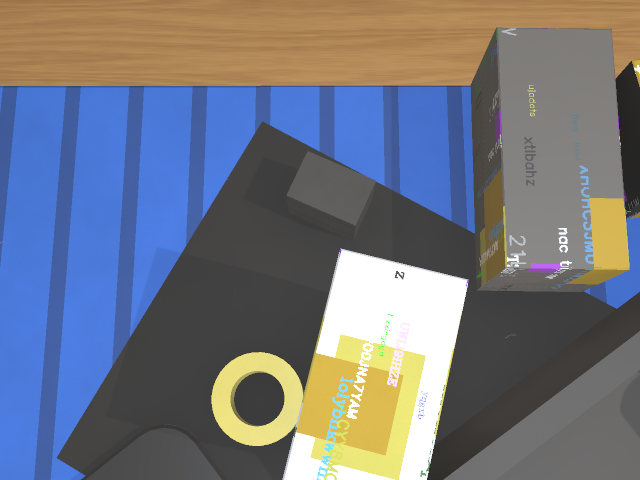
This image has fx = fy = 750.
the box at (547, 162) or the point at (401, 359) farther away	the box at (547, 162)
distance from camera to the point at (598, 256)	40 cm
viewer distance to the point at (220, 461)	45 cm
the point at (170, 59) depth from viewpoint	144 cm
